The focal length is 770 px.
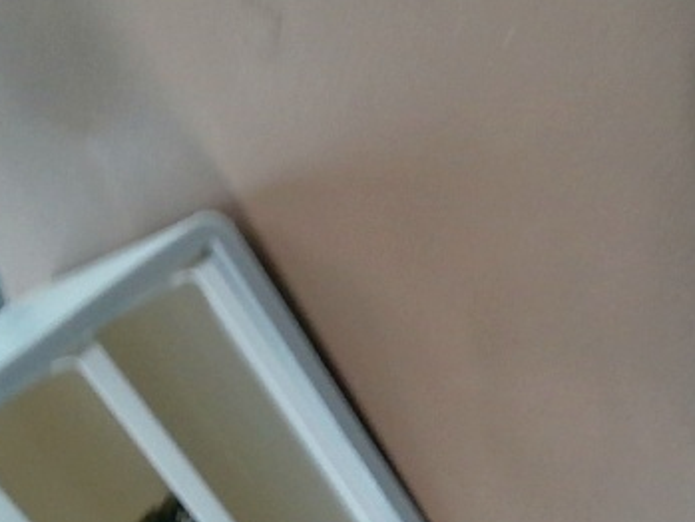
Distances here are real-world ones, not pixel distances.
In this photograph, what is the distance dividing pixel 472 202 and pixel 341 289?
98 mm

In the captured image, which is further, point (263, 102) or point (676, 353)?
point (263, 102)

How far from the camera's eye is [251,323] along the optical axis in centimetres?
36.6

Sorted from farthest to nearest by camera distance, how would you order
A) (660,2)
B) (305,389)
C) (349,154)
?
(305,389), (349,154), (660,2)

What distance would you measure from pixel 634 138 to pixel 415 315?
0.128 m

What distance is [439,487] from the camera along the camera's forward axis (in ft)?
1.222

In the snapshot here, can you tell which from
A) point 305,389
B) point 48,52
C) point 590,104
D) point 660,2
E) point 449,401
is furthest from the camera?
point 48,52

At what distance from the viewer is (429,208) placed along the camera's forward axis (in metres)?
0.271

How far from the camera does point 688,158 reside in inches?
7.74

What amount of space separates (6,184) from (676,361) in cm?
49.7

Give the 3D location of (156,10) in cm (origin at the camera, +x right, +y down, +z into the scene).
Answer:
(-7.8, -10.1, 32.2)

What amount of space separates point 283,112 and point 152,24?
77 mm

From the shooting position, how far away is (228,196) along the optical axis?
14.24 inches

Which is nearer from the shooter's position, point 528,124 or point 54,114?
point 528,124

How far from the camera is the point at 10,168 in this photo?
0.549 metres

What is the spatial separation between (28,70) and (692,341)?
1.230ft

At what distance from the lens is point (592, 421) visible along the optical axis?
0.889 ft

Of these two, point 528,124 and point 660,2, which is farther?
point 528,124

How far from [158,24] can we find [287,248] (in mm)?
107

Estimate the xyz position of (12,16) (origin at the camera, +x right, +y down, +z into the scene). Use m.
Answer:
(-0.177, -0.128, 0.415)

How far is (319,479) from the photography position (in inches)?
15.76

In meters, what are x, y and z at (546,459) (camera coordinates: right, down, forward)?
(0.079, 0.078, 0.301)

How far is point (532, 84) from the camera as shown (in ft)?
0.710
